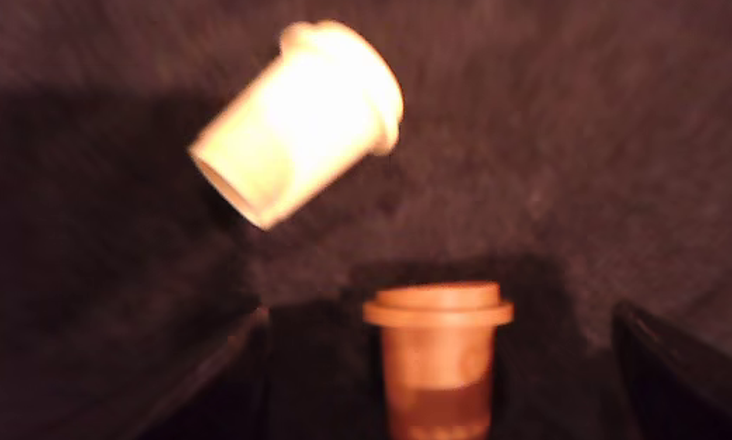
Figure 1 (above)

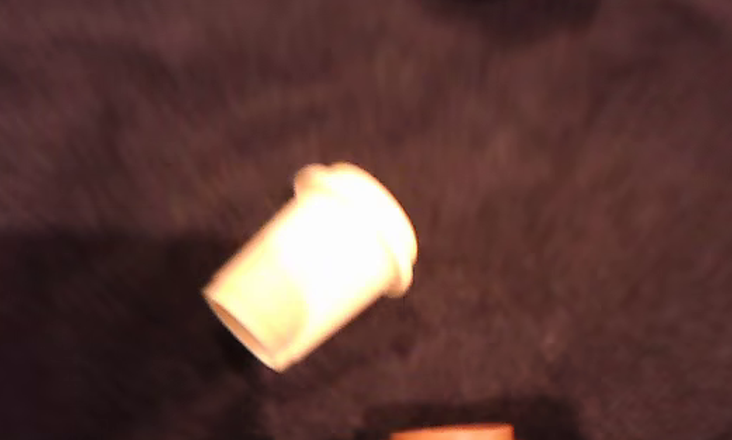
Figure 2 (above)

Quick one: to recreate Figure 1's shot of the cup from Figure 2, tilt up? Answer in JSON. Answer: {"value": "no"}
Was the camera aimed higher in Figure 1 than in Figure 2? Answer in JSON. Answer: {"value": "no"}
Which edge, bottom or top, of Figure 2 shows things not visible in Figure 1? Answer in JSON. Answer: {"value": "top"}
